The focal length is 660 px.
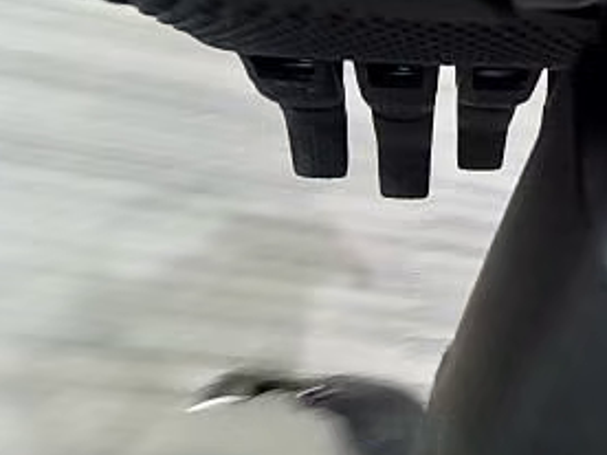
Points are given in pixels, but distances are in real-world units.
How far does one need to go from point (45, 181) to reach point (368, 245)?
26.6 centimetres

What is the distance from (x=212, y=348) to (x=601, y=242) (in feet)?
1.801

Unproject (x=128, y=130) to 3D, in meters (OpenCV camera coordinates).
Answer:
(-0.142, -0.084, 0.625)

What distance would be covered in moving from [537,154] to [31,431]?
0.585 m

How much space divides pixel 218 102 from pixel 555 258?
576mm

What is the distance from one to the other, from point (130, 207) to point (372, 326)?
0.224 meters

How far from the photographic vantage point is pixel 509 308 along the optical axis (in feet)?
0.263

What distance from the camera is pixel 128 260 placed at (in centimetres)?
60.9

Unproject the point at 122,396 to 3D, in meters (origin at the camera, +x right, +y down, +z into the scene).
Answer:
(-0.135, 0.131, 0.593)

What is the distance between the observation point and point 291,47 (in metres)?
0.087

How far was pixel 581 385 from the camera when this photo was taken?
0.232 ft

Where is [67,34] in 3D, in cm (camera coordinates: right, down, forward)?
(-19.5, -16.8, 64.0)

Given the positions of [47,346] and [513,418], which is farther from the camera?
[47,346]

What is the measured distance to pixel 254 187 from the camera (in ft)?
2.011

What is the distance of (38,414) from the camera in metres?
0.596

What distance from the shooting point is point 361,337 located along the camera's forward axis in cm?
58.9

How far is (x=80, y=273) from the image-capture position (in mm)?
609

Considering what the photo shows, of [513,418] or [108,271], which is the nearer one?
[513,418]

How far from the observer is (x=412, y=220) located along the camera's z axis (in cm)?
60.2

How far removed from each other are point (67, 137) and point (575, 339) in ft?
1.983

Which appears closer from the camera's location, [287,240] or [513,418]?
[513,418]
